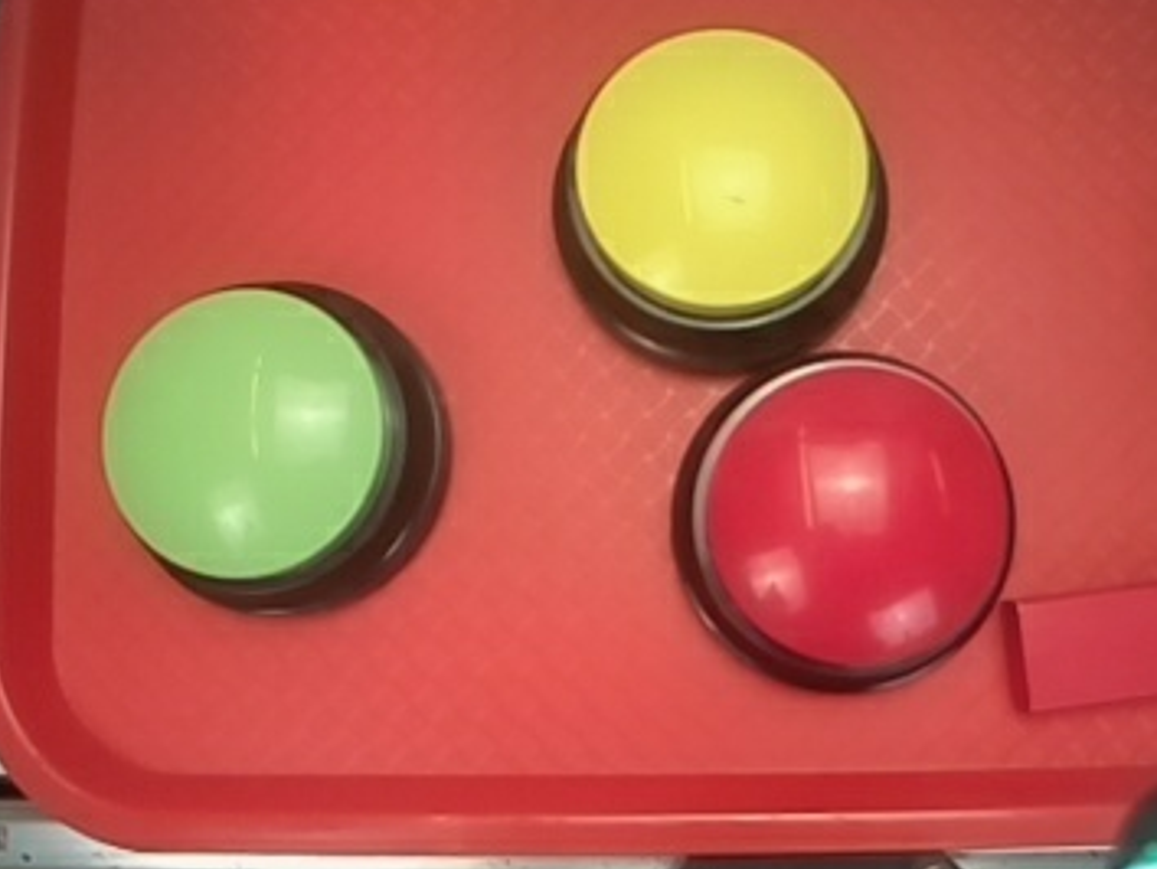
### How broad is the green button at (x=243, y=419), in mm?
69

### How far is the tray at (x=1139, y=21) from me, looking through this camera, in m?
0.292

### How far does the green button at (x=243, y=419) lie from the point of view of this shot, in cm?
24.6

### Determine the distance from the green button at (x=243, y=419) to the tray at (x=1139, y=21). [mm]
260

